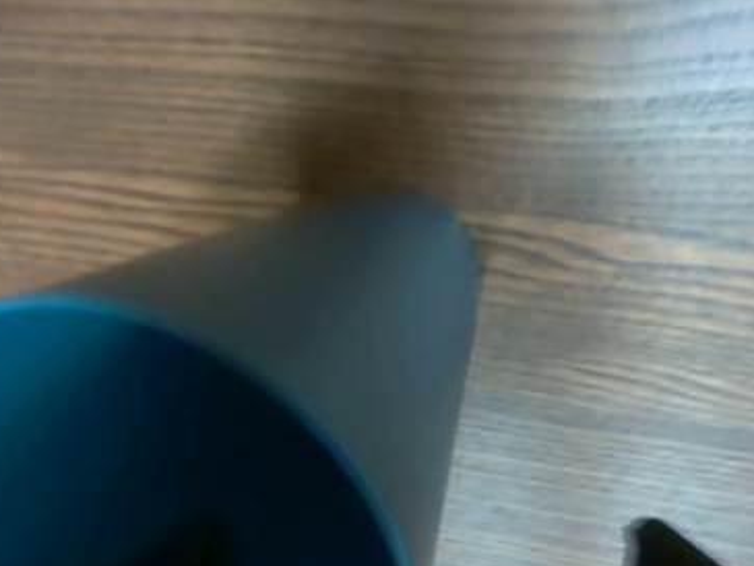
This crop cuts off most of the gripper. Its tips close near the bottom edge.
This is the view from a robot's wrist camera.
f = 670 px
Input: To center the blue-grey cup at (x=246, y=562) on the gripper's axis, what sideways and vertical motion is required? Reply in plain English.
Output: Go 4.4 cm left and 5.4 cm down.
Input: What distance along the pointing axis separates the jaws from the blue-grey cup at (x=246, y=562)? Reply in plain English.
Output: Looks like 4.5 cm.
